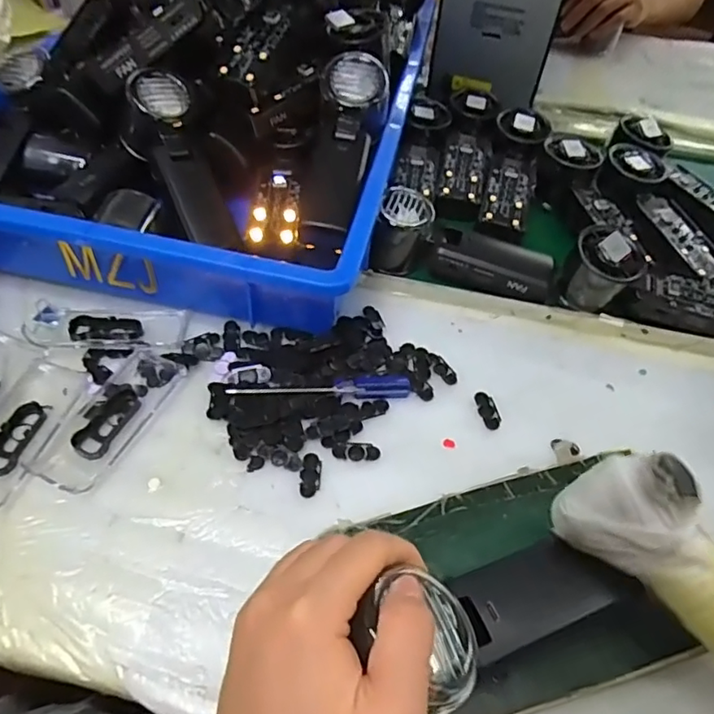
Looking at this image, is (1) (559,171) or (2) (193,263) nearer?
(2) (193,263)

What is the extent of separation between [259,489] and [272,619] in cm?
14.7

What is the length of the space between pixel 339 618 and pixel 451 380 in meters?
0.23

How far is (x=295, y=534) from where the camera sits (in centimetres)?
32.6

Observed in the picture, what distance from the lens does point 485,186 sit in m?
0.54

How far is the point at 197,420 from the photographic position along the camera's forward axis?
0.37m

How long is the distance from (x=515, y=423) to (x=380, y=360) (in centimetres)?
10.4

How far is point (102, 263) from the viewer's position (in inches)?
16.39

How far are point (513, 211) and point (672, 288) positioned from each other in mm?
153

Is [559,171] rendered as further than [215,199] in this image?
Yes

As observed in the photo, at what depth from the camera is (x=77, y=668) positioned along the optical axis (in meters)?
0.28

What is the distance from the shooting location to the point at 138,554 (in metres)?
0.32

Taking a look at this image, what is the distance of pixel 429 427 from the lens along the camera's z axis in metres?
0.38

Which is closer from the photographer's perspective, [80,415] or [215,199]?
[80,415]

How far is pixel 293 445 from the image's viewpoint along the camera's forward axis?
0.36 meters

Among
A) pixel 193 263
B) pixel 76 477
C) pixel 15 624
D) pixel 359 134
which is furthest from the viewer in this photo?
pixel 359 134

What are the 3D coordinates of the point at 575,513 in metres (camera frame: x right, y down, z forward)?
(0.100, 0.071, 0.257)

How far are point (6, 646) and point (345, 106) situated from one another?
17.01 inches

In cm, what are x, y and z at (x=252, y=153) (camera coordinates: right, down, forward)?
(-9.5, -18.5, 51.2)

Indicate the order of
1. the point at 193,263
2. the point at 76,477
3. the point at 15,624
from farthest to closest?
the point at 193,263
the point at 76,477
the point at 15,624

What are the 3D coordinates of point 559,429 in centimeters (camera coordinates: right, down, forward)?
(13.7, 4.9, 38.1)

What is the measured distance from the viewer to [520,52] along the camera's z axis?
2.043 ft

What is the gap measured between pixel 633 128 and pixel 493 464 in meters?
0.41
